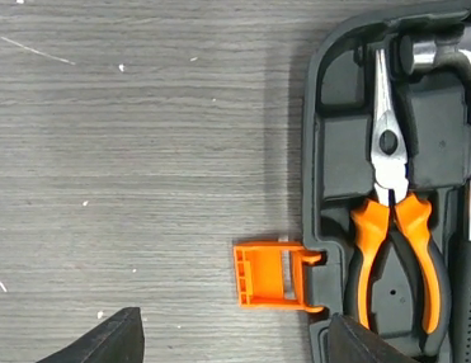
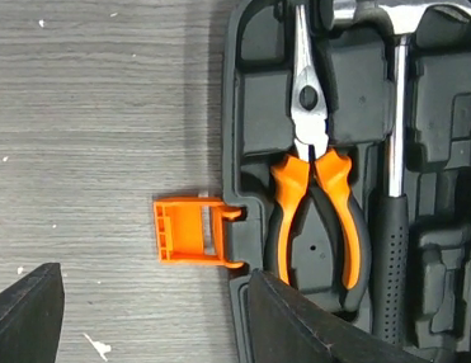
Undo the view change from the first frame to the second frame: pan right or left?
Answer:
left
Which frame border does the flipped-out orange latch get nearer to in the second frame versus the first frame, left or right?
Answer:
left
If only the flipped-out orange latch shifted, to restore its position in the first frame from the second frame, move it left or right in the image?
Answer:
right
